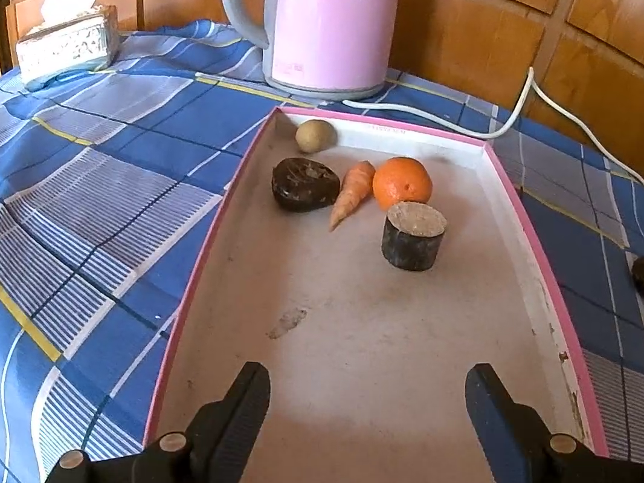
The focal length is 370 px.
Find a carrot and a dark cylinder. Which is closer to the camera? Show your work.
Carrot: pixel (357, 185), depth ≈ 23.8 cm
Dark cylinder: pixel (414, 228), depth ≈ 20.3 cm
Depths: 20.3 < 23.8
Closer: dark cylinder
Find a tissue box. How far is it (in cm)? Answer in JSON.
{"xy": [89, 40], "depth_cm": 36.1}
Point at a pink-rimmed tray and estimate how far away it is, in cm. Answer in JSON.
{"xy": [367, 471], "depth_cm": 13.6}
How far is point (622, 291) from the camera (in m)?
0.26
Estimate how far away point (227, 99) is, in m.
0.34
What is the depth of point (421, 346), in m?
0.18
